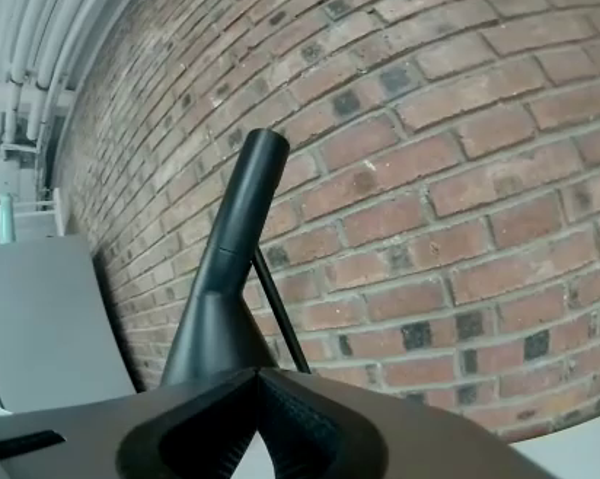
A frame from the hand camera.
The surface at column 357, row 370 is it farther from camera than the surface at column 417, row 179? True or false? true
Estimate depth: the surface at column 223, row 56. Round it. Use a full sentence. The estimated depth of the surface at column 223, row 56 from the camera is 0.38 meters.
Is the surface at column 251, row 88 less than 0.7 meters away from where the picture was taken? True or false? true
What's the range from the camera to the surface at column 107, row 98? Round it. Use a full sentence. The surface at column 107, row 98 sits 0.62 meters from the camera.
